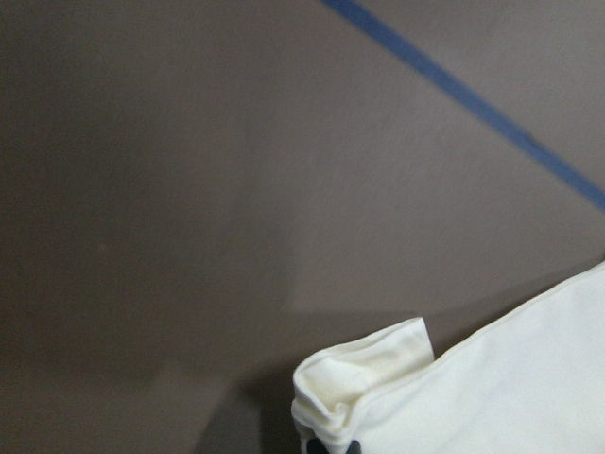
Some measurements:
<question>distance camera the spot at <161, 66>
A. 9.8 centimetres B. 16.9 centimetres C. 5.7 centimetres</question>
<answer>B.</answer>
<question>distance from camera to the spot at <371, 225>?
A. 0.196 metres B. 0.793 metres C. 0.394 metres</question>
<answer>A.</answer>
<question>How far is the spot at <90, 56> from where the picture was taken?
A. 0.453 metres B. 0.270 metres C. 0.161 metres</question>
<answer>C.</answer>
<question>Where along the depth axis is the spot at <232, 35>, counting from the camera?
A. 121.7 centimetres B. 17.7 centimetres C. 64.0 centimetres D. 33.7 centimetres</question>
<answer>B.</answer>
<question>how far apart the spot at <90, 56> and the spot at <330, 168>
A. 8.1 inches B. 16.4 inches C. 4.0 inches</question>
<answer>C.</answer>
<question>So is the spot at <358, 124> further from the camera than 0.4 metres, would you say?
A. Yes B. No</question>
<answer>B.</answer>
